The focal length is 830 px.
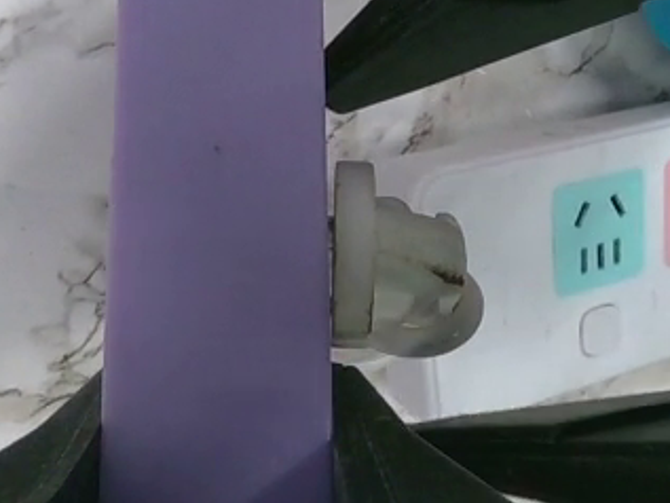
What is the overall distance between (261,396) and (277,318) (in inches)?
0.43

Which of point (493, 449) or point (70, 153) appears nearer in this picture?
point (493, 449)

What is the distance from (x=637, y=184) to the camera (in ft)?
0.871

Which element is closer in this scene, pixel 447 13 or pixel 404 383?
pixel 447 13

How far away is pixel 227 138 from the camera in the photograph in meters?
0.117

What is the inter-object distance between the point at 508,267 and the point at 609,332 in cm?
4.6

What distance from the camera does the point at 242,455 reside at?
107mm

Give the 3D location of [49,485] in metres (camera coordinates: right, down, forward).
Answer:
(-0.031, 0.025, 0.086)

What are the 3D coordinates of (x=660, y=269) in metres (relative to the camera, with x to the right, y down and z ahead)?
(0.105, 0.006, 0.276)

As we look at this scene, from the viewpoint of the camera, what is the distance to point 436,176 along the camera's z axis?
0.772 ft

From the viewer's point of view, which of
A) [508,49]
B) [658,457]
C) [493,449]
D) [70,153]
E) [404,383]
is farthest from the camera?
[404,383]

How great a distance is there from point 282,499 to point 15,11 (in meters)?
0.169

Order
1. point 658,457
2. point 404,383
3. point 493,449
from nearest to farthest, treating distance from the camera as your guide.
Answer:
point 658,457, point 493,449, point 404,383

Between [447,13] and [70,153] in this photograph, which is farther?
[70,153]

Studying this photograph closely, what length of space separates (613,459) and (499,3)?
71 mm

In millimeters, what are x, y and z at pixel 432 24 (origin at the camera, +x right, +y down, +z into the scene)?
(15, -36, 134)

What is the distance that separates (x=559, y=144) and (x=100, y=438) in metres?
0.185

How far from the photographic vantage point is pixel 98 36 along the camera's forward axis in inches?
8.98

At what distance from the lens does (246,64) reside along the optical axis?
0.120 m

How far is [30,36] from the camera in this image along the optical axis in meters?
0.221

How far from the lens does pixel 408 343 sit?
0.155 meters

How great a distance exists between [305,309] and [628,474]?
0.046m

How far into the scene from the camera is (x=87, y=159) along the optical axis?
233 mm
